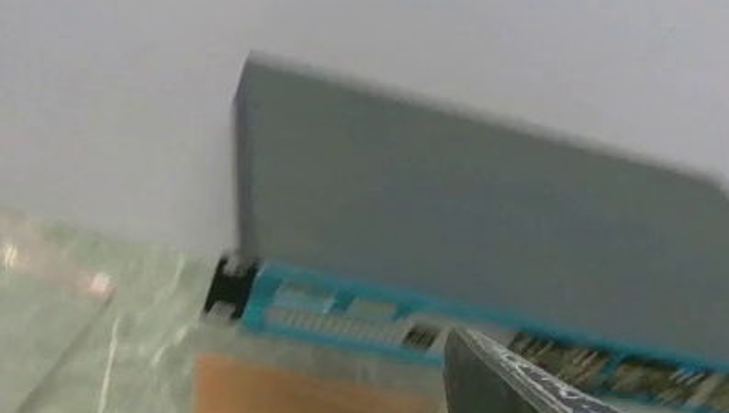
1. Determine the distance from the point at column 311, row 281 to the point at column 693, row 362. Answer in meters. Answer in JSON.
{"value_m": 0.227}
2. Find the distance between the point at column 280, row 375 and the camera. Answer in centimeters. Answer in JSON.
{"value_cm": 75.3}
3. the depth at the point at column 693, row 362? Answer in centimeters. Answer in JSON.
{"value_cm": 47.1}
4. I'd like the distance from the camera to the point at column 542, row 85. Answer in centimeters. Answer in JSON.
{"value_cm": 78.9}
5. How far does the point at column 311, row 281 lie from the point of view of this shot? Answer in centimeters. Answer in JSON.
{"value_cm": 40.2}
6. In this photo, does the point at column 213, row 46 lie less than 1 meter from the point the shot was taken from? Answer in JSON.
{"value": true}
